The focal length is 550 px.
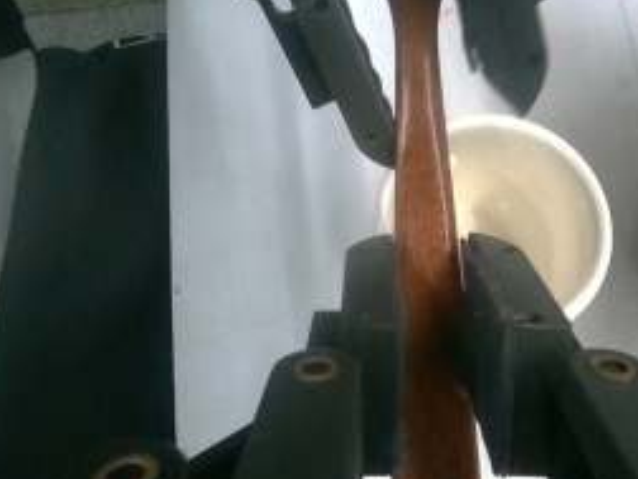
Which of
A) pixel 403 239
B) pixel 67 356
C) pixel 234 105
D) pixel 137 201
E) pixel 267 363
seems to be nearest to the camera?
pixel 403 239

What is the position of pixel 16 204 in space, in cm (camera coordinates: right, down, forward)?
(-15.4, -1.8, 30.1)

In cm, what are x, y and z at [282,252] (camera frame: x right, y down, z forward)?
(-1.3, 0.5, 21.5)

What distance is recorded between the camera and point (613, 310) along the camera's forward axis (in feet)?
0.654

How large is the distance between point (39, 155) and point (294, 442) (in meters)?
0.302

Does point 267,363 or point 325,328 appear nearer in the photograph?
point 325,328

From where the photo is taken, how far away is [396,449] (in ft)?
0.240

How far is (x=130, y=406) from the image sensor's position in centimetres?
26.6

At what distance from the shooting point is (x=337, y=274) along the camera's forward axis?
211 mm

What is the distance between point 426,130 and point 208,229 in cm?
14.0

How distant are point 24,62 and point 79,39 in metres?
0.691

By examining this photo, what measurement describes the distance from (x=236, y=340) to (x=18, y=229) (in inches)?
6.12

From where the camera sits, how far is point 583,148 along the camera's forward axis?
21.7cm

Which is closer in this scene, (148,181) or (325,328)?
(325,328)

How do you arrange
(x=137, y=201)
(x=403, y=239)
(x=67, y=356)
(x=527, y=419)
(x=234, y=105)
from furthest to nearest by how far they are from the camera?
1. (x=137, y=201)
2. (x=67, y=356)
3. (x=234, y=105)
4. (x=403, y=239)
5. (x=527, y=419)

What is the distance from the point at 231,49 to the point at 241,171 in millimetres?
54

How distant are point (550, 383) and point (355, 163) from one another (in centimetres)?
16.2

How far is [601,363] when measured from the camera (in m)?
0.066

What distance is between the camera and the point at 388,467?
73mm

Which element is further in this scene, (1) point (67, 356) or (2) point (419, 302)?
(1) point (67, 356)

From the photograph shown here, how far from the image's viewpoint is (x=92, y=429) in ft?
0.871

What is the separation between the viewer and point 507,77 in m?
0.111

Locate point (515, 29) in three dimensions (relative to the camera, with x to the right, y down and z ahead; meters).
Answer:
(0.037, -0.039, 0.100)
